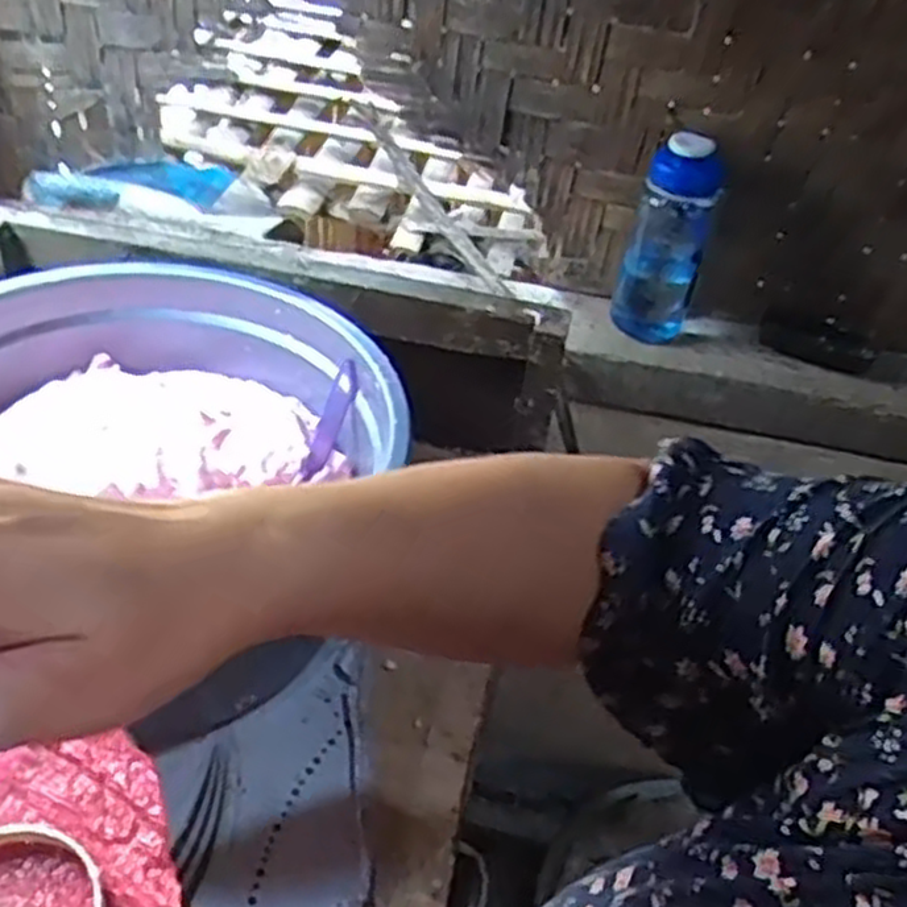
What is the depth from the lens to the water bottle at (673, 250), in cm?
89.8
